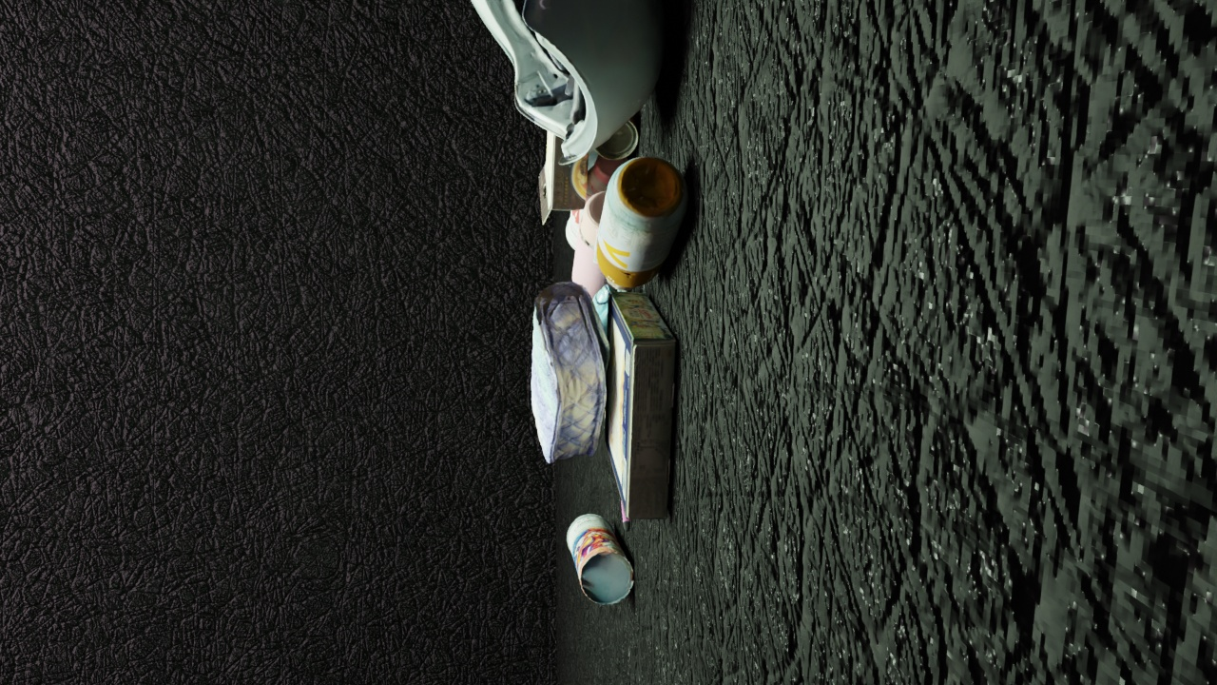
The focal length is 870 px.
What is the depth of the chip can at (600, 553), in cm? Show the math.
Edge pixels: (585, 514), (615, 604)
Real size parallel to the image plane ≈ 12.9 cm
Apparent size = sqrt((615 - 585)^2 + (604 - 514)^2) = 95 px
Distance = focal length * real size / apparent size = 870 * 12.9 / 95 = 118.1 cm
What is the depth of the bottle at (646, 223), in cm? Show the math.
Edge pixels: (655, 157), (627, 289)
Real size parallel to the image plane ≈ 12.1 cm
Apparent size = sqrt((655 - 627)^2 + (289 - 157)^2) = 135 px
Distance = focal length * real size / apparent size = 870 * 12.1 / 135 = 78.0 cm
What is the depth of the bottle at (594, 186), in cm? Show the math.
Edge pixels: (608, 159), (577, 249)
Real size parallel to the image plane ≈ 12.3 cm
Apparent size = sqrt((608 - 577)^2 + (249 - 159)^2) = 95 px
Distance = focal length * real size / apparent size = 870 * 12.3 / 95 = 112.6 cm
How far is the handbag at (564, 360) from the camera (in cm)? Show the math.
Edge pixels: (568, 281), (568, 458)
Real size parallel to the image plane ≈ 19.4 cm
Apparent size = 458 - 281 = 177 px
Distance = focal length * real size / apparent size = 870 * 19.4 / 177 = 95.4 cm
